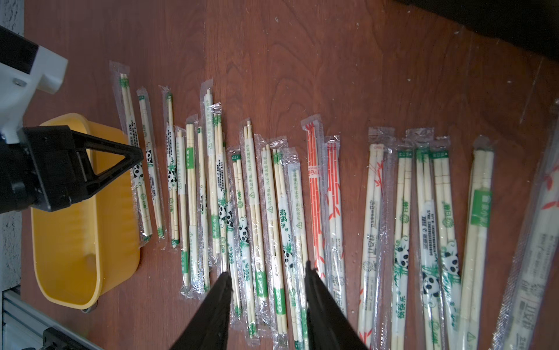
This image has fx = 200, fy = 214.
Input: tool tip to the shallow yellow plastic storage box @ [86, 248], distance please
Output: about 418mm
